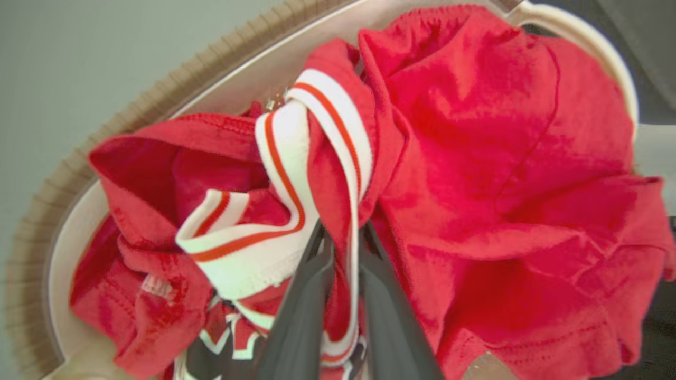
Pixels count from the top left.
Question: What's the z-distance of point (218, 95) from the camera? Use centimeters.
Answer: ~13.4 centimeters

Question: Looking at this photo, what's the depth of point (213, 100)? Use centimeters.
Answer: ~13.3 centimeters

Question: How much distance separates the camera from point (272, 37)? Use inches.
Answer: ~5.1 inches

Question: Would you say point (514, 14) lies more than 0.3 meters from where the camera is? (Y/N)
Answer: N

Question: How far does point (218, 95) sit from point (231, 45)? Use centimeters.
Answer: ~2.6 centimeters

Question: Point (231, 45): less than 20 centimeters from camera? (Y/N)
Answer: Y

